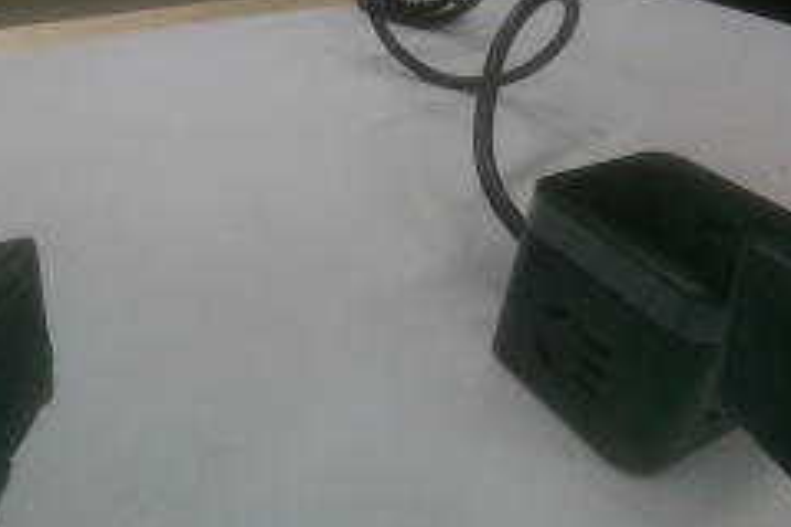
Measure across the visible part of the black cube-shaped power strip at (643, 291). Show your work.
Physical size ≈ 7.8 cm
Endpoints: (563, 415), (719, 176)
Apparent size = √((719 - 563)² + (415 - 176)²) = 285 px
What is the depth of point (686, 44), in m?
0.493
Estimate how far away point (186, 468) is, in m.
0.175
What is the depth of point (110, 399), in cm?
19.1
